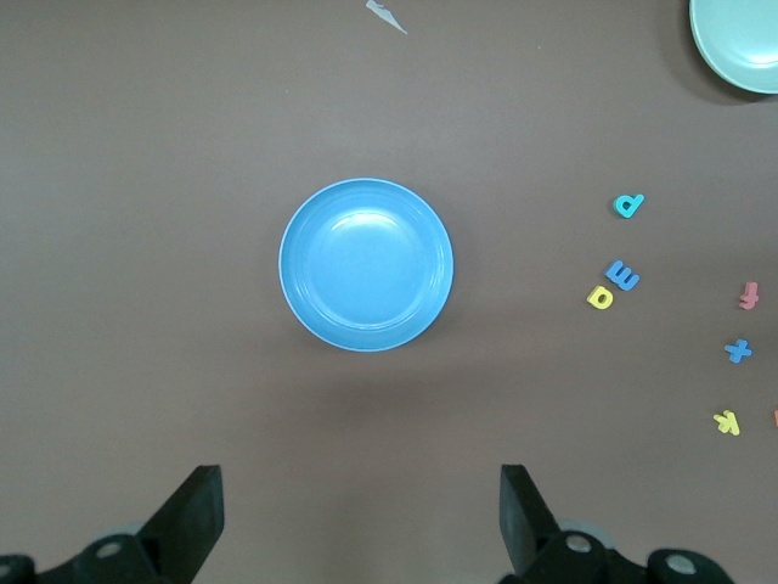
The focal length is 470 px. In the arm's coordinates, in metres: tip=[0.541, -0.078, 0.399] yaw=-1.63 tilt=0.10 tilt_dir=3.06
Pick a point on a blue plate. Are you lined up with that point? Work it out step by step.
Blue plate: pixel (367, 265)
Spot straight below the gripper: (384, 286)
Error right in the picture ~ -0.019 m
Error up in the picture ~ 0.024 m
Picture right, in the arm's axes = (cos(yaw), sin(yaw)) = (cos(-1.63), sin(-1.63)) = (-0.059, -0.998)
Picture up, in the arm's axes = (-sin(yaw), cos(yaw)) = (0.998, -0.059)
Move = error right * picture right + error up * picture up = -0.019 * (-0.059, -0.998) + 0.024 * (0.998, -0.059) = (0.025, 0.018) m
Target = tip + move = (0.541, -0.078) + (0.025, 0.018) = (0.566, -0.060) m
Distance to move = sqrt(0.025**2 + 0.018**2) = 0.031 m
Lined up (within 0.02 m)? 0.031 >= 0.02, so no
